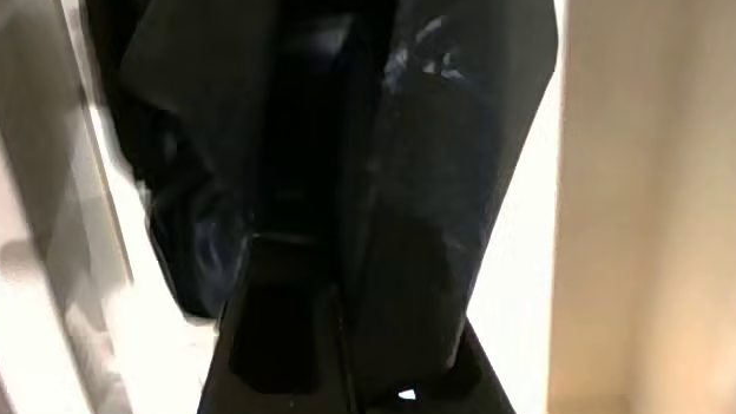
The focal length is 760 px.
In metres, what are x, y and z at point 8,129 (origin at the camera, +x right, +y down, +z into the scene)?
(-0.073, -0.016, 0.146)

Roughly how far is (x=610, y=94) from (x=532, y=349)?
0.12 meters

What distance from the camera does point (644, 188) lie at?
0.996 feet

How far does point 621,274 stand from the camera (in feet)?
1.07

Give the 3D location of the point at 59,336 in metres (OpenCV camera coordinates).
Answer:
(-0.071, 0.030, 0.166)

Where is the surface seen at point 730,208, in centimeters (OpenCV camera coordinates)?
(9.5, 0.0, 21.7)

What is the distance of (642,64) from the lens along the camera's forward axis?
27.2 cm

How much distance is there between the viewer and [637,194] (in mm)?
305

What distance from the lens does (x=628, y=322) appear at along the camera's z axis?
34.3 centimetres

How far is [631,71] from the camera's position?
27.4cm

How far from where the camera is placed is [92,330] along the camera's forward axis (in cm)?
18.5

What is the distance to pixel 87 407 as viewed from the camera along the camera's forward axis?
178mm

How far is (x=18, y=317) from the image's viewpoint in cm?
16.0
